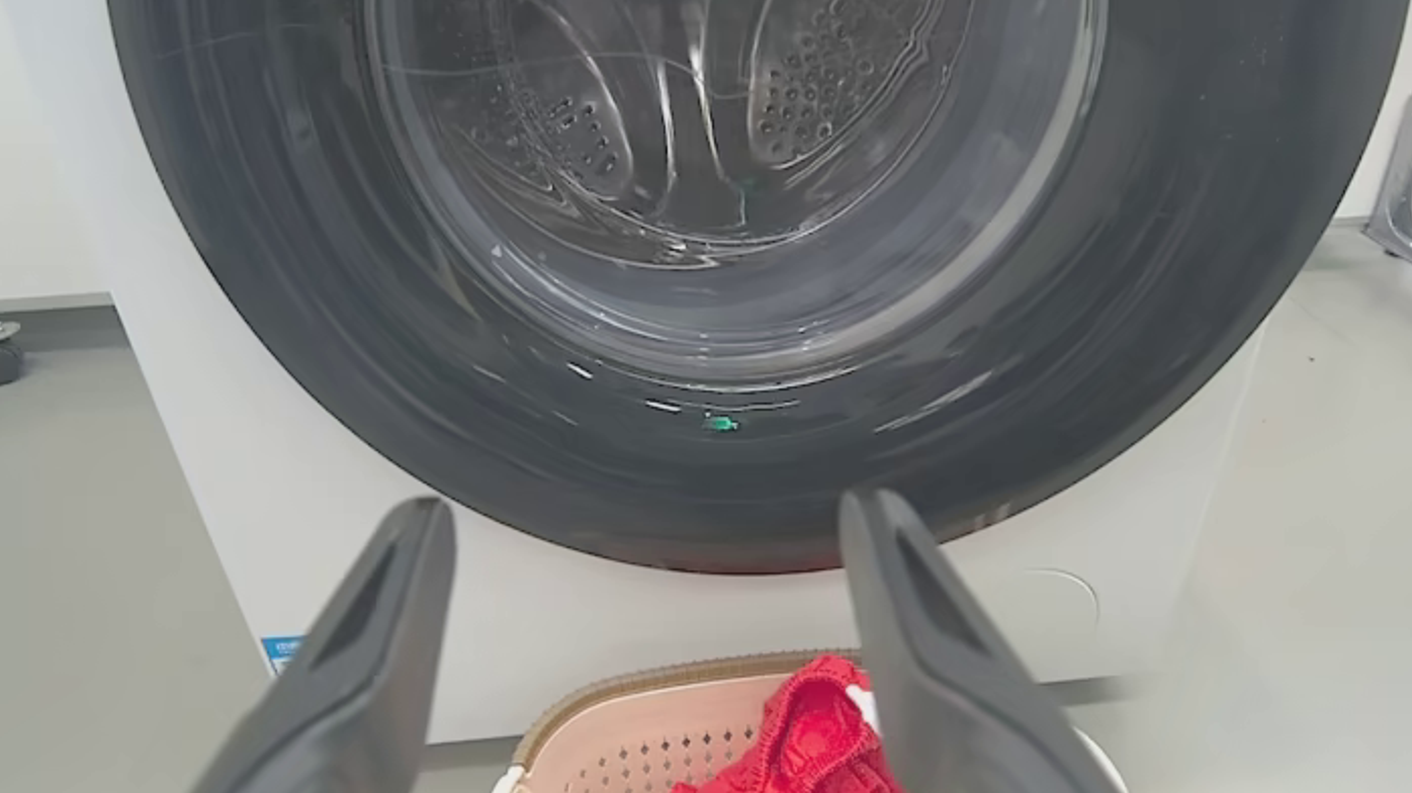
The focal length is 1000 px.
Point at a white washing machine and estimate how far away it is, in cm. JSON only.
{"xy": [711, 27], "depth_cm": 45.9}
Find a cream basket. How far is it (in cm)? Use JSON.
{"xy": [640, 735], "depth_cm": 53.5}
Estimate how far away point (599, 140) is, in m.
0.487
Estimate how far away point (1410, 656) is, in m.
0.679
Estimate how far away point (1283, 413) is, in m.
0.931
